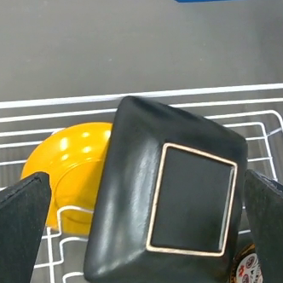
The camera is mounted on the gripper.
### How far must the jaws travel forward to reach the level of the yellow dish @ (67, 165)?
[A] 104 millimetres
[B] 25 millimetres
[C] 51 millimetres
[A] 104 millimetres

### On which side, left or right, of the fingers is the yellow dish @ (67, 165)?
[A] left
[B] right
[A] left

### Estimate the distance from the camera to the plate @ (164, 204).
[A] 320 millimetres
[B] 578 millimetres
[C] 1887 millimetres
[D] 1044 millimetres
[A] 320 millimetres

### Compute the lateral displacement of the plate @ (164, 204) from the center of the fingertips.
Right 19 millimetres

